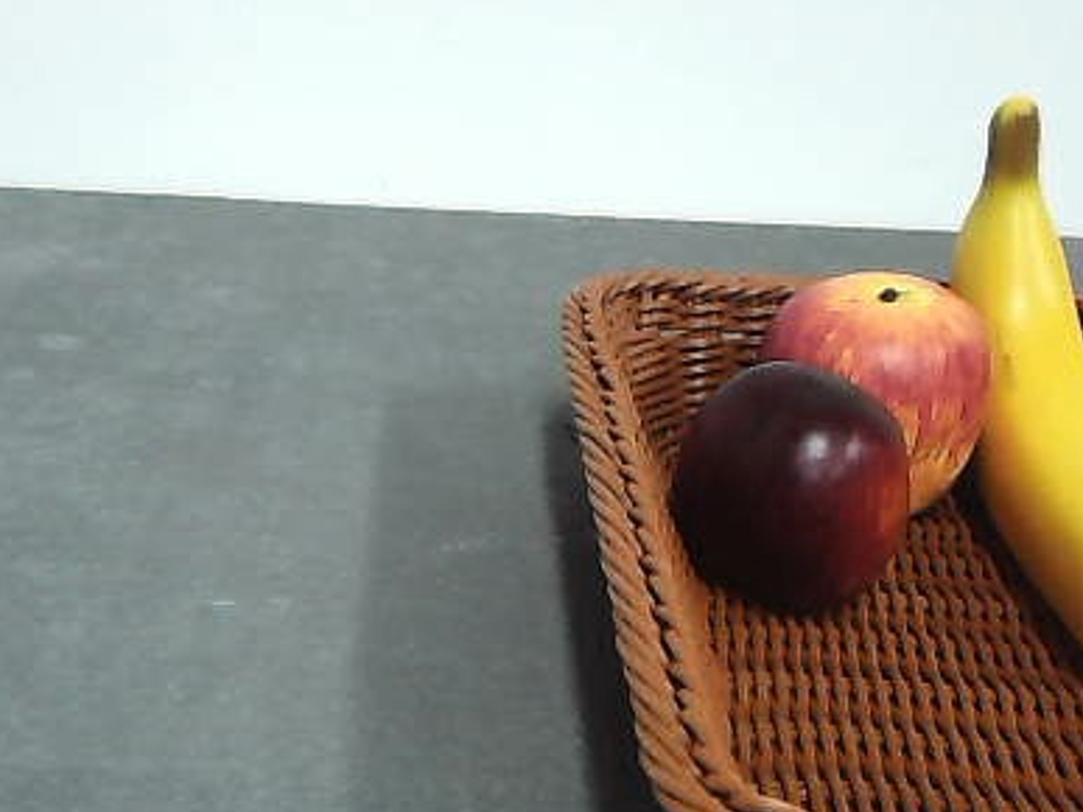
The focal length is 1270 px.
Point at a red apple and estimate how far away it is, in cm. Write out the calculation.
Position in the image: (888, 357)
Endpoints: (824, 282), (976, 446)
Size in pixels = sqrt((976 - 824)^2 + (446 - 282)^2) = 224 px
Actual size ≈ 6.6 cm
Distance = focal length * actual size / size in pixels = 1270 * 6.6 / 224 = 37.4 cm
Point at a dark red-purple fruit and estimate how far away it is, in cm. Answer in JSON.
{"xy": [790, 480], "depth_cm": 32.8}
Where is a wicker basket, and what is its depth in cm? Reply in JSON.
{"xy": [673, 718], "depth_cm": 23.3}
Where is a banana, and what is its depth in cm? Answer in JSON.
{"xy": [1081, 441], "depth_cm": 36.3}
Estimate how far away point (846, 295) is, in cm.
37.8
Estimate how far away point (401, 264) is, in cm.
62.2
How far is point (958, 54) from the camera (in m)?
0.650
